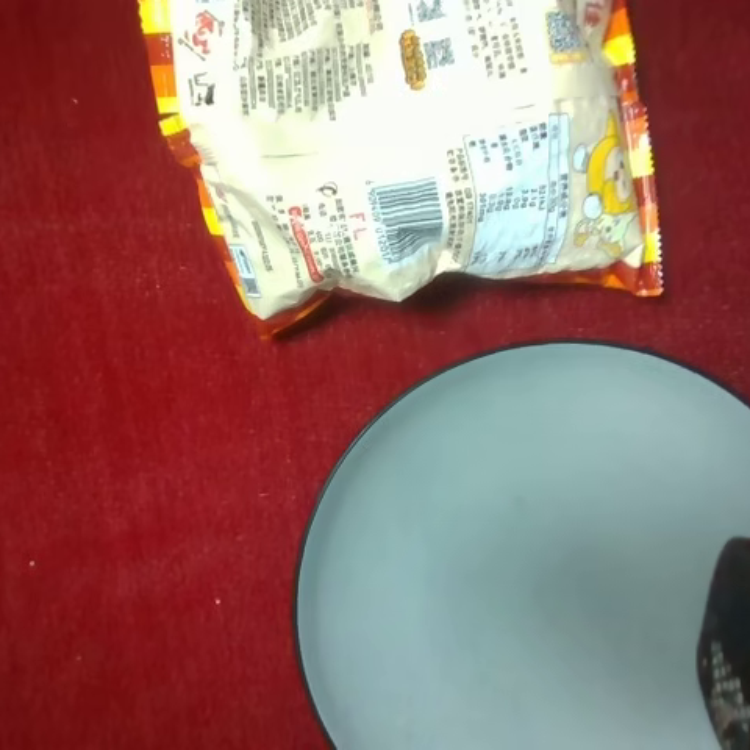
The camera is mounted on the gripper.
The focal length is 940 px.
Operator: how far is the bag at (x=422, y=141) in front of gripper along the direction its pointing
(A) 8 centimeters
(B) 25 centimeters
(C) 15 centimeters
Robot: B
Operator: In which direction and by how much should the end effector translate sideways to align with the bag?
(A) 4 centimeters left
(B) 4 centimeters right
Robot: B
